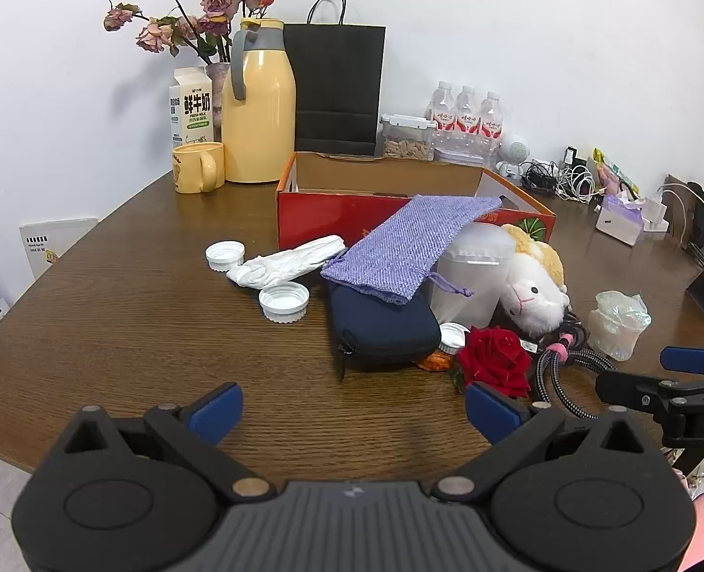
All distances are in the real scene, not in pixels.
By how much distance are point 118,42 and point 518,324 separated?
3.509 ft

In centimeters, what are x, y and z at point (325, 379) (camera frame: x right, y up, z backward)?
(-1.8, -6.3, -23.1)

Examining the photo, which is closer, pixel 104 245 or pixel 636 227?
pixel 104 245

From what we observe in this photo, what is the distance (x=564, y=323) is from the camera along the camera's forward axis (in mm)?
264

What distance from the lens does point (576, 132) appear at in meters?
0.775

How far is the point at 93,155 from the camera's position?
2.472 ft

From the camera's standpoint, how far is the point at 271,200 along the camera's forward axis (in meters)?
0.526

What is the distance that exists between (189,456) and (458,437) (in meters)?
0.174

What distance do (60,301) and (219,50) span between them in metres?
0.584

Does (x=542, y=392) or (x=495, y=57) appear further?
(x=495, y=57)

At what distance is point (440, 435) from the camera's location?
7.74 inches

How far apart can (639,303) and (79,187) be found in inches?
49.76

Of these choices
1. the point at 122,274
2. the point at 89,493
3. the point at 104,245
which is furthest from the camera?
the point at 104,245

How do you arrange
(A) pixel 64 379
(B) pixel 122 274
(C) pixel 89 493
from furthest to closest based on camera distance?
(B) pixel 122 274 → (A) pixel 64 379 → (C) pixel 89 493

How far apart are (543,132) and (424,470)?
937 mm

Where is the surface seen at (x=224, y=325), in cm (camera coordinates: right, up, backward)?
(-10.4, -3.1, -27.0)

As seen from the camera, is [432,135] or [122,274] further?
[432,135]

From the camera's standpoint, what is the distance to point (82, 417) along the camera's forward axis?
6.9 cm

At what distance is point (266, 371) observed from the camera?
23.2 centimetres

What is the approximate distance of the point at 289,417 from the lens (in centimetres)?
20.2

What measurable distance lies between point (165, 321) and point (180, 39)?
0.613m

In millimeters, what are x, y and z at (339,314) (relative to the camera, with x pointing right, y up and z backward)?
(-9, -20, -241)

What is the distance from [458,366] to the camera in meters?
0.247
